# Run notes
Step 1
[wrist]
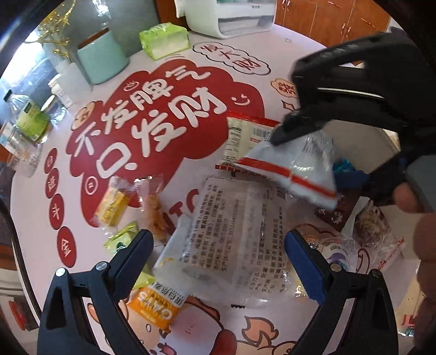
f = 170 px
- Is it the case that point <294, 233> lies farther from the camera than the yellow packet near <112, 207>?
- no
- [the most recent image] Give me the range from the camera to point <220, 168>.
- Point <220, 168> is at a depth of 17.6 centimetres.
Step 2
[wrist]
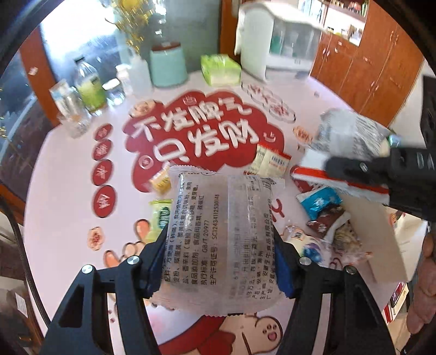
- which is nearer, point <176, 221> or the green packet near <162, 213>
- Between point <176, 221> and the green packet near <162, 213>, the one closer to the camera is point <176, 221>.
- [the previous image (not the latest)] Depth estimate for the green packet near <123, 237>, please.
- The green packet near <123, 237> has a depth from the camera of 15.2 centimetres.
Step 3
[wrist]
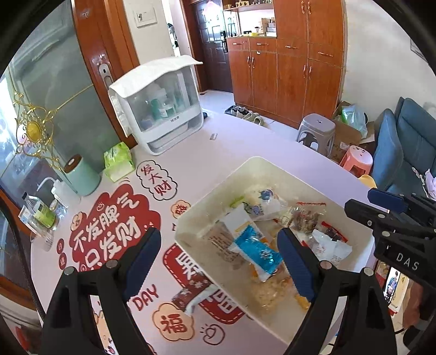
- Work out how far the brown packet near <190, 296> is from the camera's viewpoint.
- The camera sees the brown packet near <190, 296> at a depth of 25.1 centimetres.
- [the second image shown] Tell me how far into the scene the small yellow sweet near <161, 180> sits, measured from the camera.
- Relative to the camera, the small yellow sweet near <161, 180> sits at a depth of 24.9 centimetres.
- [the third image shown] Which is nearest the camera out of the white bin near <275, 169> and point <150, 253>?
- Between the white bin near <275, 169> and point <150, 253>, the one more in the foreground is point <150, 253>.
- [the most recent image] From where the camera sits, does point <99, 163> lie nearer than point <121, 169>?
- no
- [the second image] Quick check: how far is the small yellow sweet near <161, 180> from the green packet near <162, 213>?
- The direct distance between the small yellow sweet near <161, 180> and the green packet near <162, 213> works out to 5.6 centimetres.
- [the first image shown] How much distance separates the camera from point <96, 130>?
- Relative to the camera, point <96, 130> sits at a depth of 22.7 centimetres.
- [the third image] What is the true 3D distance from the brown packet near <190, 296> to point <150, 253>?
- distance from the brown packet near <190, 296> to point <150, 253> is roughly 22.2 centimetres
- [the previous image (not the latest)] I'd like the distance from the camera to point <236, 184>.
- The scene depth at point <236, 184> is 11.5 centimetres.
